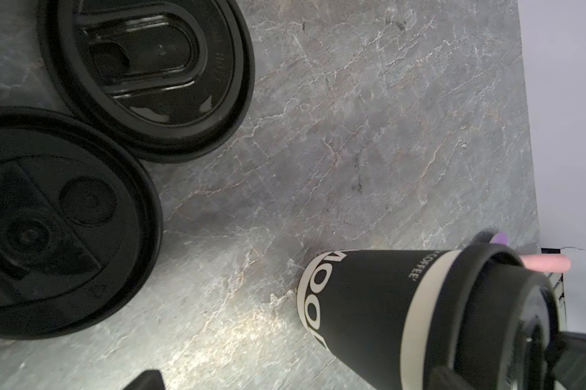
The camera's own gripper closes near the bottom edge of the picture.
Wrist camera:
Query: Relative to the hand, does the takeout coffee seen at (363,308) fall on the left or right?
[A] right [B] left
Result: A
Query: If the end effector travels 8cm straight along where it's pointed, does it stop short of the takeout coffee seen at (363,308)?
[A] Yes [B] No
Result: B
